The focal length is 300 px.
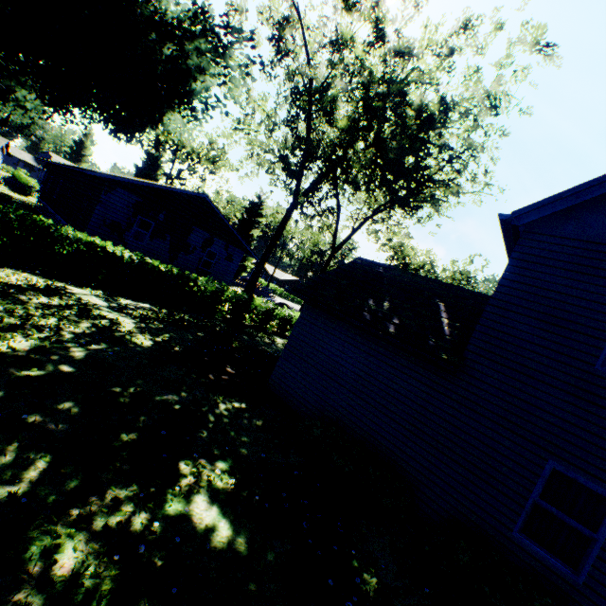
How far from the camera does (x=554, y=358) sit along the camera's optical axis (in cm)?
605

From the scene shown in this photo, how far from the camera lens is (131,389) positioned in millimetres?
6551

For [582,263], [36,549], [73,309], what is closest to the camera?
[36,549]

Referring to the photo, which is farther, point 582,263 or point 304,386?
point 304,386

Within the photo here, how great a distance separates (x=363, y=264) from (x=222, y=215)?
13414 millimetres

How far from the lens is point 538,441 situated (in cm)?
588

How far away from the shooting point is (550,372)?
603 centimetres

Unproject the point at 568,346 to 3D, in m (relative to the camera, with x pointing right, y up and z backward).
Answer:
(5.23, -0.85, -5.97)

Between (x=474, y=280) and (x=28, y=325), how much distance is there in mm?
70452

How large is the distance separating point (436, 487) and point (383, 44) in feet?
65.1

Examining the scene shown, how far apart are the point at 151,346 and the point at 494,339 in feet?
30.7

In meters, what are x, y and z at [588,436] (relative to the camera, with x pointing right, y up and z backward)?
(5.17, -2.41, -5.49)

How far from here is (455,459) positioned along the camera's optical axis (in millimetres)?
6602

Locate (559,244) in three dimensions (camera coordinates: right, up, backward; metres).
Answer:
(5.47, 1.24, -6.47)

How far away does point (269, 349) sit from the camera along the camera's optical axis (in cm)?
1600

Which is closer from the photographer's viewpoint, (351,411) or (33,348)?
(33,348)

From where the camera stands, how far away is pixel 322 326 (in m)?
9.61

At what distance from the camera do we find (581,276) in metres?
6.11

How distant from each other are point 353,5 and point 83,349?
75.7 feet

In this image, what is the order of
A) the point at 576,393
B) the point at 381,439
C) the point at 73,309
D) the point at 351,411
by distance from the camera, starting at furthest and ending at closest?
the point at 73,309 → the point at 351,411 → the point at 381,439 → the point at 576,393

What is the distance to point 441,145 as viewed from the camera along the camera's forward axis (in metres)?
27.2

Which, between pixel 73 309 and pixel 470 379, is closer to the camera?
pixel 470 379

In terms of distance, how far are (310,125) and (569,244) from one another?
22089 mm
